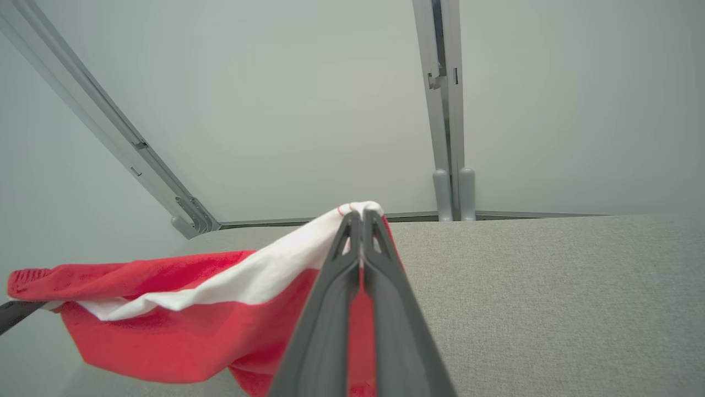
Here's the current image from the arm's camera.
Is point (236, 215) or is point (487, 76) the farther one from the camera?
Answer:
point (236, 215)
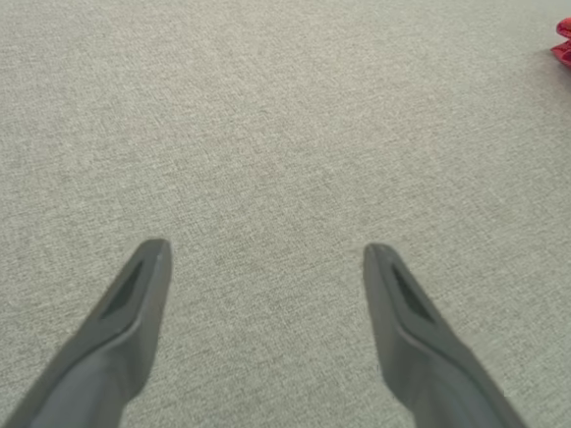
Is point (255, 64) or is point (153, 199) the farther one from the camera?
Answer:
point (255, 64)
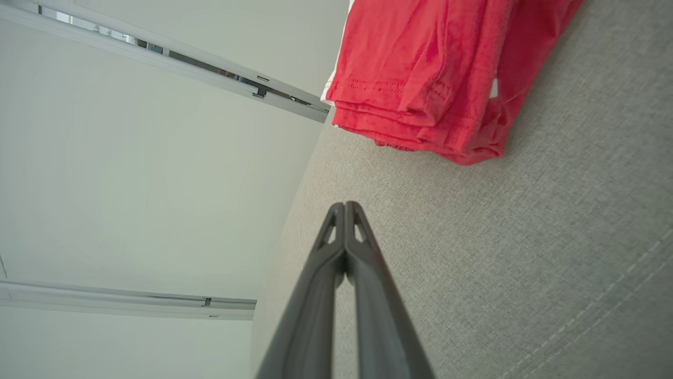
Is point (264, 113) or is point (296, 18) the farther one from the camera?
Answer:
point (264, 113)
